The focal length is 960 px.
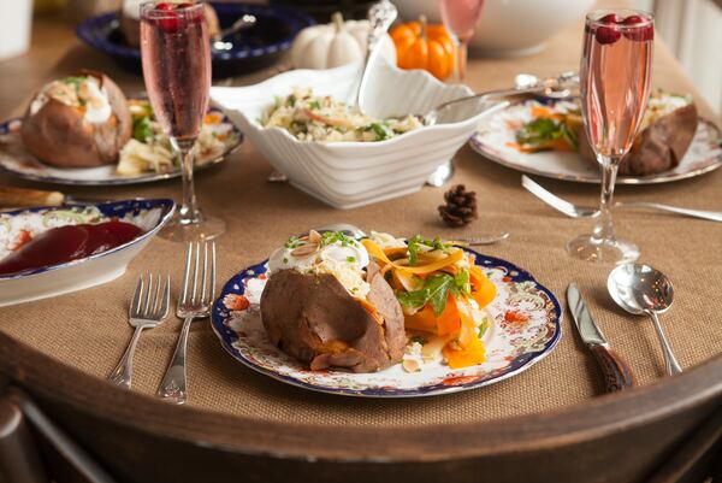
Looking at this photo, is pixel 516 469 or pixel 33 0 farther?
pixel 33 0

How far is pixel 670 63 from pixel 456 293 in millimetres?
1298

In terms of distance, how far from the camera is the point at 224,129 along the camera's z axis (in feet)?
5.32

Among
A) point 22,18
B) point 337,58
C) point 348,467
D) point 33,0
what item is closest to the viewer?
point 348,467

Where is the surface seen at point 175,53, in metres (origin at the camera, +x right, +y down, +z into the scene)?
(-0.24, -0.24, 1.24)

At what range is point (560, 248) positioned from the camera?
1.23 meters

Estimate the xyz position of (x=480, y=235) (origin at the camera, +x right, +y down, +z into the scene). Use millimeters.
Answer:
(158, -8, 1271)

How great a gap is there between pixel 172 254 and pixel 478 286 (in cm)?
43

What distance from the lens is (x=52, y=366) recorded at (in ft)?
1.93

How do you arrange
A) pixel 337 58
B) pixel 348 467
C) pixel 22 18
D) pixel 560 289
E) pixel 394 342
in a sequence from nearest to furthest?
pixel 348 467 < pixel 394 342 < pixel 560 289 < pixel 337 58 < pixel 22 18

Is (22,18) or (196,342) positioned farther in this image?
(22,18)

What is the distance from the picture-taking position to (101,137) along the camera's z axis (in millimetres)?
1465

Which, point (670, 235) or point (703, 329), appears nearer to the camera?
point (703, 329)

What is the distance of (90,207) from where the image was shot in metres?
1.23

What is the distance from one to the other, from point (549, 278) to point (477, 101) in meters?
0.43

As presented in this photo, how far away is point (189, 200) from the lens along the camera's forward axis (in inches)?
52.4

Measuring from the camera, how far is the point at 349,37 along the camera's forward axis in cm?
189

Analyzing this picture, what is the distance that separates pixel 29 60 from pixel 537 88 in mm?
1419

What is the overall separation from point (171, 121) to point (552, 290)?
0.55 metres

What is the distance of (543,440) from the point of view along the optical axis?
1.70 feet

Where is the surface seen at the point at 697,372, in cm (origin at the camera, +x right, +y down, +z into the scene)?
(20, 8, 57)

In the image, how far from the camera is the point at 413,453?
509 mm

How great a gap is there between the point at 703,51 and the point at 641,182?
295 centimetres
